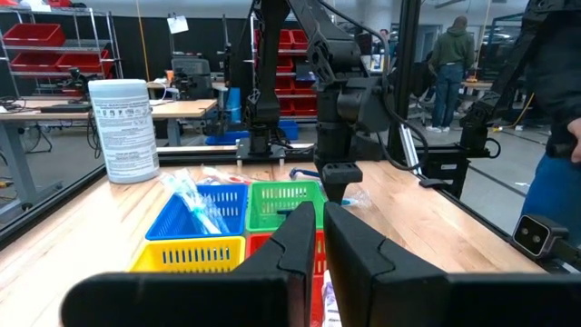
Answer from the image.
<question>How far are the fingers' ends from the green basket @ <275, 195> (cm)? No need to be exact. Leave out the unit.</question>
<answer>39</answer>
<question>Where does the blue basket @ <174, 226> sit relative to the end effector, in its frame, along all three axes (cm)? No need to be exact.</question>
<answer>left 17, then down 16, then forward 25</answer>
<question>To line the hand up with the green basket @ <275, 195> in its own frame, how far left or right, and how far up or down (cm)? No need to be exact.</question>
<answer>left 4, then down 16</answer>
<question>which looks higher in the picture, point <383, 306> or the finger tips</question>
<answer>the finger tips</answer>
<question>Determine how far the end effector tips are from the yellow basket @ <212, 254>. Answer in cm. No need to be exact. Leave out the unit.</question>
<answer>26</answer>
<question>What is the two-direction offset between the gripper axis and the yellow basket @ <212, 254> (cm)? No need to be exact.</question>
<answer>left 10, then down 15</answer>
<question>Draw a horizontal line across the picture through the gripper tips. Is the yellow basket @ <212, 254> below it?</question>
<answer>yes</answer>
